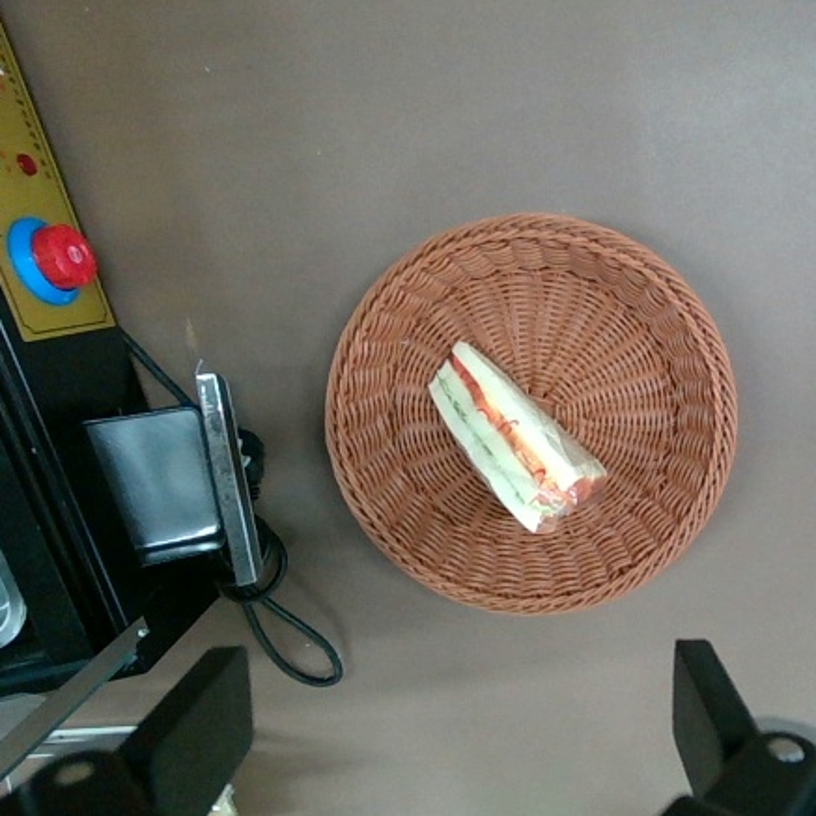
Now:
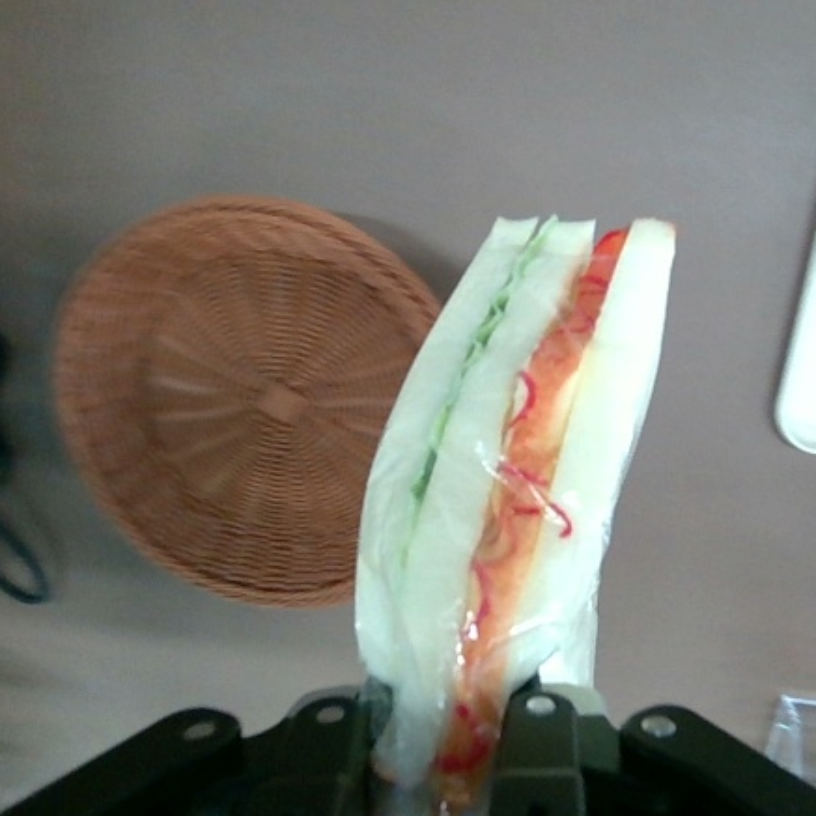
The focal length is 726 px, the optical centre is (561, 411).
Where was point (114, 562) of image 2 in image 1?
[396, 622]
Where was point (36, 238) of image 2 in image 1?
[270, 331]
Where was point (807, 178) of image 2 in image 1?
out of view
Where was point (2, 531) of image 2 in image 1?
[288, 621]
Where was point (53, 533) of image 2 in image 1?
[334, 610]
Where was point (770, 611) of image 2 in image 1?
out of view
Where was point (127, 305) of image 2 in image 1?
[377, 360]
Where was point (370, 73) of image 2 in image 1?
[542, 88]
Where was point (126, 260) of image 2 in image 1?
[376, 314]
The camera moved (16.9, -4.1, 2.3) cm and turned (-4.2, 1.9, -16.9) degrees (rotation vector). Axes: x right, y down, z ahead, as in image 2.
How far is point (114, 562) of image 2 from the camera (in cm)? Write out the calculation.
Same point in image 1: (396, 622)
Lens distortion: small
Without the rotation = (396, 622) rotated by (4.2, -1.9, 16.9) degrees = (327, 508)
Parallax in x = 327 − 114 = 213 px
Pixels from centre = 327 − 561 = -234 px
Depth = (focal length × move right − pixels from centre × move ahead) ÷ parallax = (726 × 16.9 − (-234) × 2.3) ÷ 213 = (12269.4 − (-538.2)) ÷ 213 = 12807.6 ÷ 213 = 60.1 cm
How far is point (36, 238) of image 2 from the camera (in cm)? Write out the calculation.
Same point in image 1: (270, 331)
Lens distortion: small
Without the rotation = (270, 331) rotated by (4.2, -1.9, 16.9) degrees = (282, 188)
Parallax in x = 282 − 36 = 246 px
Pixels from centre = 282 − 561 = -279 px
Depth = (focal length × move right − pixels from centre × move ahead) ÷ parallax = (726 × 16.9 − (-279) × 2.3) ÷ 246 = (12269.4 − (-641.7)) ÷ 246 = 12911.1 ÷ 246 = 52.5 cm
